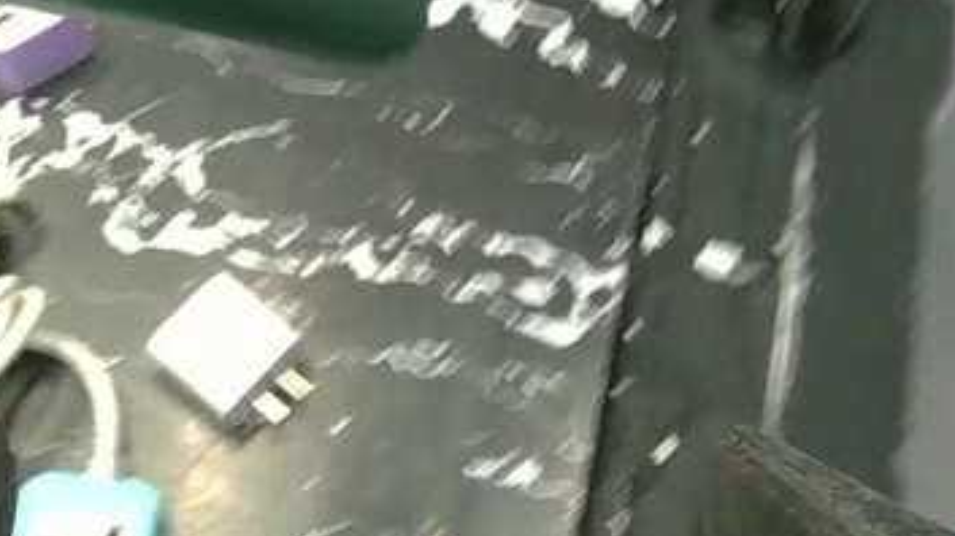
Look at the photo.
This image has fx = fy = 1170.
**Question:** Which has less clearance from the photo's bottom edge, the purple power strip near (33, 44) or the plug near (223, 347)?
A. the purple power strip
B. the plug
**Answer:** B. the plug

**Question:** Leave the leftmost of the two items and take the other. Which one gets taken, the plug or the purple power strip?
A. the purple power strip
B. the plug
**Answer:** B. the plug

**Question:** To check whether a tray fits between them, you run a ruler from the purple power strip toward the plug. Which way in the picture does it point, right or left?
A. left
B. right
**Answer:** B. right

